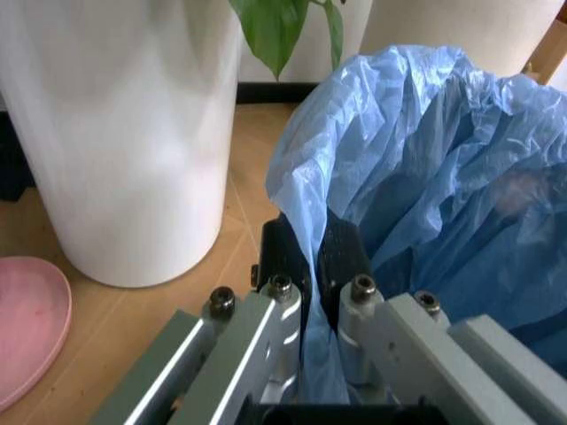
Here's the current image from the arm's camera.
**Question:** Need depth of the surface at (103, 281) from the camera.
a. 26.6 cm
b. 37.6 cm
c. 18.7 cm
d. 53.3 cm
**Answer:** d. 53.3 cm

**Question:** Estimate depth: the surface at (44, 323).
a. 47.1 cm
b. 24.8 cm
**Answer:** a. 47.1 cm

**Question:** 10 cm — is the blue bag seen at (425, 168) closer than that to the camera?
a. Yes
b. No
**Answer:** b. No

**Question:** I'd like the distance from the camera to the surface at (403, 181).
a. 29.3 cm
b. 18.7 cm
**Answer:** b. 18.7 cm

**Question:** Report the depth value at the surface at (404, 213).
a. 20.4 cm
b. 37.0 cm
**Answer:** a. 20.4 cm

**Question:** Estimate the true distance between the blue bag seen at (425, 168) and the surface at (404, 213).
a. 2.0 cm
b. 0.8 cm
c. 3.1 cm
d. 1.3 cm
**Answer:** c. 3.1 cm

**Question:** I'm checking: the surface at (51, 399) further than 90 cm from the camera?
a. Yes
b. No
**Answer:** b. No

**Question:** Which of these two is further from the camera: the surface at (489, 65), the surface at (405, 184)?
a. the surface at (405, 184)
b. the surface at (489, 65)
**Answer:** b. the surface at (489, 65)

